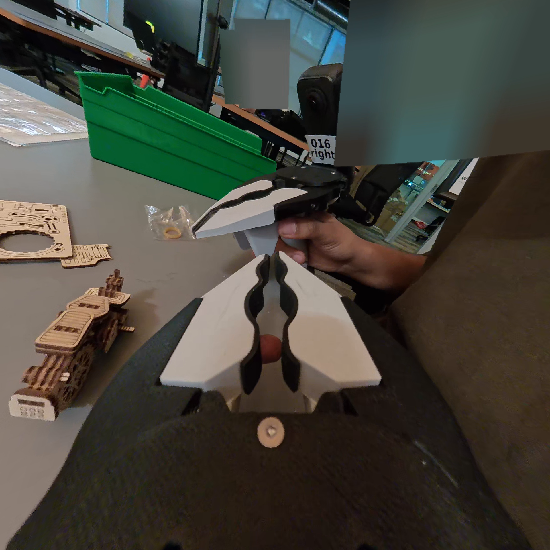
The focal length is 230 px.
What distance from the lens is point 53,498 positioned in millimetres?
44

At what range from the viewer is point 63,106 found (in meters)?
0.462

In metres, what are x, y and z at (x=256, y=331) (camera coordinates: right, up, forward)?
(-0.006, -0.019, 0.079)

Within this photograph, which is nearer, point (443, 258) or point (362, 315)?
point (362, 315)

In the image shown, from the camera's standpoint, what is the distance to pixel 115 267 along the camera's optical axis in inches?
8.32

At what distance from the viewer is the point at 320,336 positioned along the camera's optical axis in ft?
0.256

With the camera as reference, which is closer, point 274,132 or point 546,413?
point 546,413

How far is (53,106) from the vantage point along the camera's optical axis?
0.441 metres

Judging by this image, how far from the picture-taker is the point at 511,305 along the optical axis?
0.142 m

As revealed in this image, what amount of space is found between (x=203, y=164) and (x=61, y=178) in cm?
18.2

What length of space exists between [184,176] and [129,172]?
0.081 meters

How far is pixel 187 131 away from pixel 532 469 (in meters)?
0.457

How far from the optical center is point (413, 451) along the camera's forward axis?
0.156ft

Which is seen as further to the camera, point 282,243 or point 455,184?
point 455,184

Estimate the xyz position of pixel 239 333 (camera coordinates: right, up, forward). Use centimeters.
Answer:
(-1.2, -2.0, 7.9)

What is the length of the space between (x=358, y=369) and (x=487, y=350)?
133 millimetres

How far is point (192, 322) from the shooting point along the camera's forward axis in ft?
0.272

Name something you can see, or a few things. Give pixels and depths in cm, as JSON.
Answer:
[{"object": "green bin", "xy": [166, 143], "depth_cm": 34.8}, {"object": "grey table", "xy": [149, 193], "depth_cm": 33.9}]
